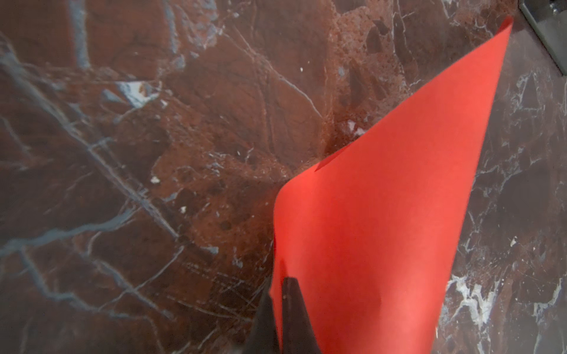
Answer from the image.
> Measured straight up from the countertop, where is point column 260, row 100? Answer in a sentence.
It's 0.0 cm up.
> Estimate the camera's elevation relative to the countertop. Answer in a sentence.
The camera is at 9.4 cm.
